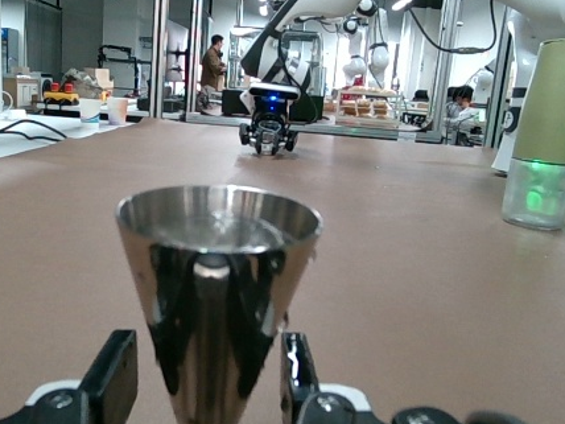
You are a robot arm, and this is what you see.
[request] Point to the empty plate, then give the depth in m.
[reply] There isn't an empty plate in this view.
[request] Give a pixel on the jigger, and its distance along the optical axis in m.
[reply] (218, 293), 0.108 m
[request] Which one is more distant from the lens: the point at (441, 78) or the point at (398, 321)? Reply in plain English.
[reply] The point at (441, 78) lies farther out.
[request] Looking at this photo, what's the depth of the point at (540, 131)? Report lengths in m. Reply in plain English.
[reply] 0.654 m from the camera.
